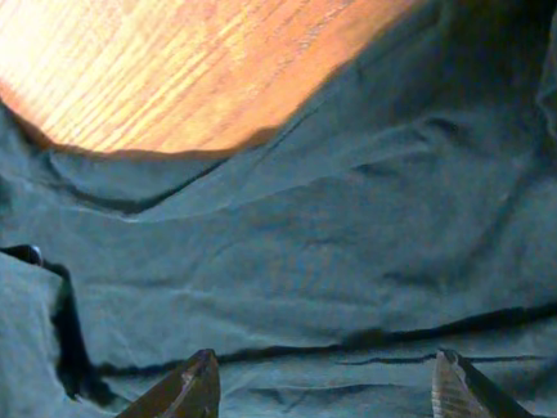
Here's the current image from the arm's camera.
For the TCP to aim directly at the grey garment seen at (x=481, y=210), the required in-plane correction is 5.9 centimetres right and 1.2 centimetres up.
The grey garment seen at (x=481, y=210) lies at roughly 15.8 centimetres from the camera.
